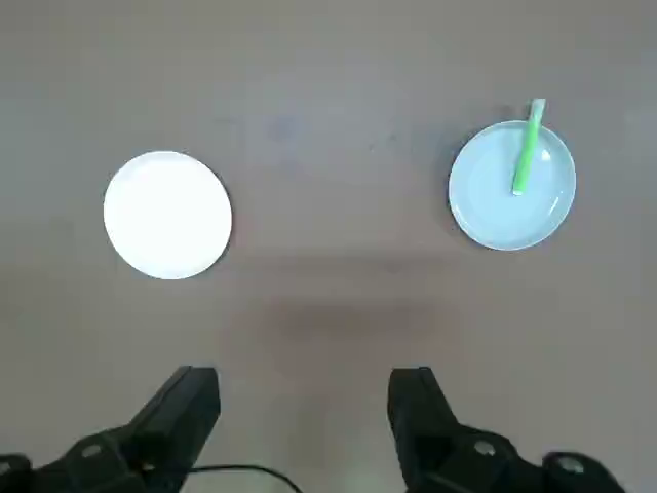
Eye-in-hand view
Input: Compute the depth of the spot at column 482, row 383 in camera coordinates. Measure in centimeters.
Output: Maybe 63.1 cm.
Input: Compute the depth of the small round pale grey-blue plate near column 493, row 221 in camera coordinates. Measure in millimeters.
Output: The small round pale grey-blue plate near column 493, row 221 sits about 586 mm away.
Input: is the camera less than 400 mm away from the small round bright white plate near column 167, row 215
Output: No.
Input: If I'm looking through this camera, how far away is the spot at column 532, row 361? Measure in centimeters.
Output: The spot at column 532, row 361 sits about 62.7 cm away.
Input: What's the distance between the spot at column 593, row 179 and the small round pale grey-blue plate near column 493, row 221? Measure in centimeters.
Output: About 16.2 cm.
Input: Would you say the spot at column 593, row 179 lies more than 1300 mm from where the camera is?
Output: No.
